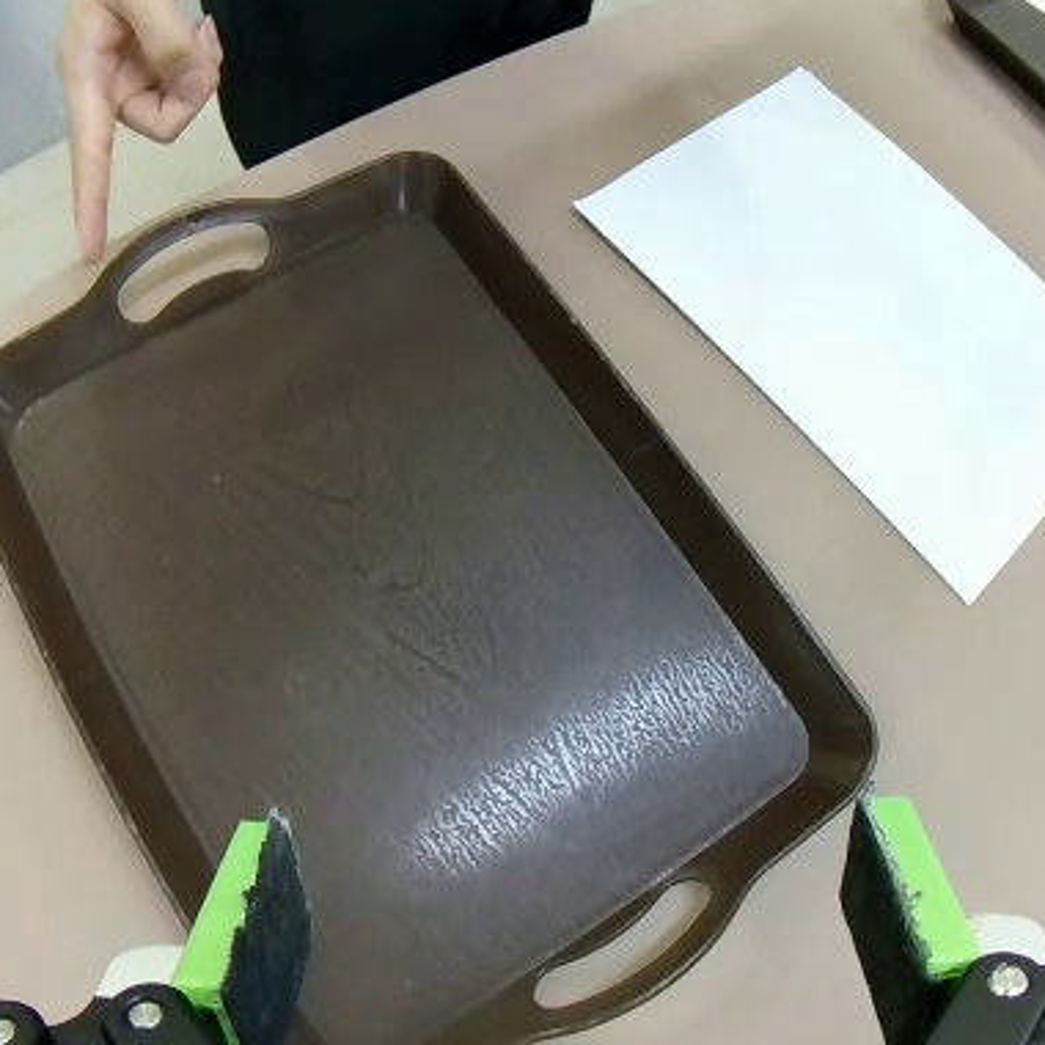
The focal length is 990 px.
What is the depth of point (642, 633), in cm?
44.5
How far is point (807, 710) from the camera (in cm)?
43.9
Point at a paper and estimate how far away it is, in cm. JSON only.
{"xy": [911, 345], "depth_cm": 52.6}
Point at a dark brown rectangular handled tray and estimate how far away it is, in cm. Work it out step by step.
Location: (367, 565)
Endpoints: (117, 793), (664, 443)
Size in the image = √((664 − 117)² + (793 − 443)²) = 649 px
Physical size ≈ 28.9 cm
Depth = focal length × physical size ÷ size in the image = 990 × 28.9 ÷ 649 = 44.1 cm
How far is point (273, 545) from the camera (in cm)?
43.6
